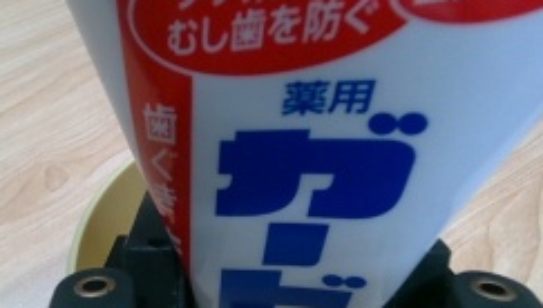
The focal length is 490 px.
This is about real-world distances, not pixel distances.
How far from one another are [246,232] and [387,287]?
0.024 metres

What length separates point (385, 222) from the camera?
0.199 feet

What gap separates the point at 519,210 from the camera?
0.841 feet

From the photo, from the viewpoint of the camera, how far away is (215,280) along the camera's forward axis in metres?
0.071

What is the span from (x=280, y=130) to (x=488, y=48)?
0.78 inches

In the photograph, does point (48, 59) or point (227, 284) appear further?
point (48, 59)

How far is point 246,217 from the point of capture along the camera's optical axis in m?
0.061

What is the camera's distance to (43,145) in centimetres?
24.0

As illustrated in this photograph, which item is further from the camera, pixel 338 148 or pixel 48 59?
pixel 48 59

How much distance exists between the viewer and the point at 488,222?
25.0 cm

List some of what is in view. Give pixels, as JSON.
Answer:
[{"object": "cup", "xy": [101, 215]}]

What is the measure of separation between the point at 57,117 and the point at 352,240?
230mm

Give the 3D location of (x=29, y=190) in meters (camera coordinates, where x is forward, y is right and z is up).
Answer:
(0.223, -0.117, -0.018)

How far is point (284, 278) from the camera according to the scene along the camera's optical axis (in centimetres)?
7.0

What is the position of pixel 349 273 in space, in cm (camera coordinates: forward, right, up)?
(6.9, 1.1, -1.7)

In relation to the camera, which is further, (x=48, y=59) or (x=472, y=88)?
(x=48, y=59)

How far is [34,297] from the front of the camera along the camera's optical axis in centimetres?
19.2
